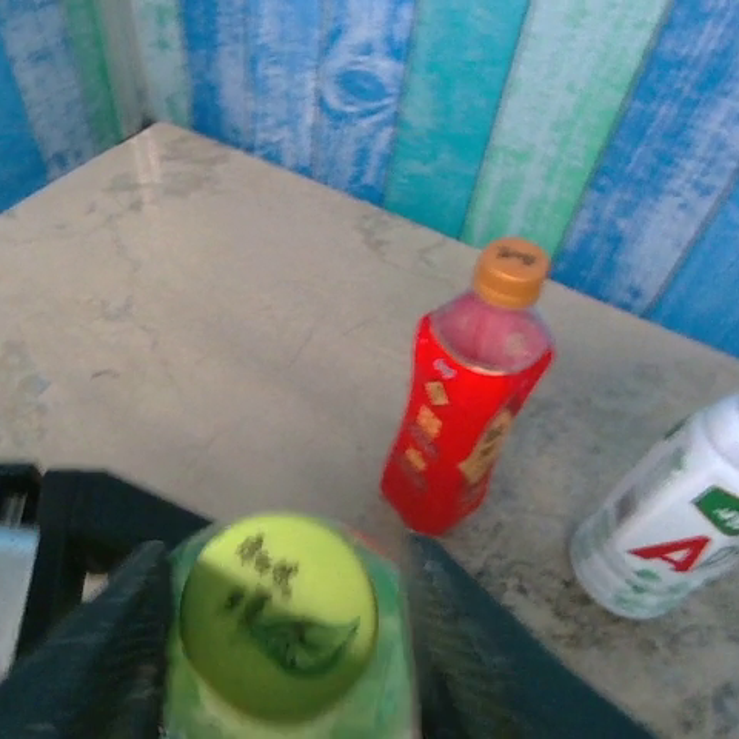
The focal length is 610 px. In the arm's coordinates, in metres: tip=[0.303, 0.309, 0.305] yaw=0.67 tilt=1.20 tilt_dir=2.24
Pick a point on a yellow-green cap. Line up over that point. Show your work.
Yellow-green cap: at (277, 616)
Spot straight below the gripper: (289, 571)
Error right in the picture ≈ -0.002 m
Error up in the picture ≈ -0.009 m
Picture right, in the arm's axes = (cos(yaw), sin(yaw)) = (cos(0.67), sin(0.67)) = (0.784, 0.621)
Picture up, in the arm's axes = (-sin(yaw), cos(yaw)) = (-0.621, 0.784)
Move = error right × picture right + error up × picture up = -0.002 × (0.784, 0.621) + (-0.009) × (-0.621, 0.784) = (0.004, -0.008) m
Target = tip + move = (0.303, 0.309) + (0.004, -0.008) = (0.307, 0.301) m
Distance to move = √(0.004² + (-0.008)²) = 0.009 m
Lined up before moving (within 0.02 m)? 0.009 < 0.02, so yes
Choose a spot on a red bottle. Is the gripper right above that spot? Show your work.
Red bottle: at (465, 416)
Spot straight below the gripper: (289, 571)
Error right in the picture ≈ 0.088 m
Error up in the picture ≈ 0.146 m
Picture right, in the arm's axes = (cos(yaw), sin(yaw)) = (cos(0.67), sin(0.67)) = (0.784, 0.621)
Picture up, in the arm's axes = (-sin(yaw), cos(yaw)) = (-0.621, 0.784)
Move = error right × picture right + error up × picture up = 0.088 × (0.784, 0.621) + 0.146 × (-0.621, 0.784) = (-0.022, 0.169) m
Target = tip + move = (0.303, 0.309) + (-0.022, 0.169) = (0.281, 0.478) m
Distance to move = √((-0.022)² + 0.169²) = 0.170 m
Lined up (within 0.02 m)? 0.170 ≥ 0.02, so no
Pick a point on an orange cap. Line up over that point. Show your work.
Orange cap: at (510, 273)
Spot straight below the gripper: (289, 571)
Error right in the picture ≈ 0.094 m
Error up in the picture ≈ 0.164 m
Picture right, in the arm's axes = (cos(yaw), sin(yaw)) = (cos(0.67), sin(0.67)) = (0.784, 0.621)
Picture up, in the arm's axes = (-sin(yaw), cos(yaw)) = (-0.621, 0.784)
Move = error right × picture right + error up × picture up = 0.094 × (0.784, 0.621) + 0.164 × (-0.621, 0.784) = (-0.028, 0.187) m
Target = tip + move = (0.303, 0.309) + (-0.028, 0.187) = (0.275, 0.496) m
Distance to move = √((-0.028)² + 0.187²) = 0.189 m
Lined up before moving (within 0.02 m)? 0.189 ≥ 0.02, so no
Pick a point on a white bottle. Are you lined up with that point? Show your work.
White bottle: at (688, 516)
Spot straight below the gripper: (289, 571)
Error right in the picture ≈ 0.194 m
Error up in the picture ≈ 0.100 m
Picture right, in the arm's axes = (cos(yaw), sin(yaw)) = (cos(0.67), sin(0.67)) = (0.784, 0.621)
Picture up, in the arm's axes = (-sin(yaw), cos(yaw)) = (-0.621, 0.784)
Move = error right × picture right + error up × picture up = 0.194 × (0.784, 0.621) + 0.100 × (-0.621, 0.784) = (0.090, 0.199) m
Target = tip + move = (0.303, 0.309) + (0.090, 0.199) = (0.393, 0.508) m
Distance to move = √(0.090² + 0.199²) = 0.218 m
Lined up (within 0.02 m)? 0.218 ≥ 0.02, so no
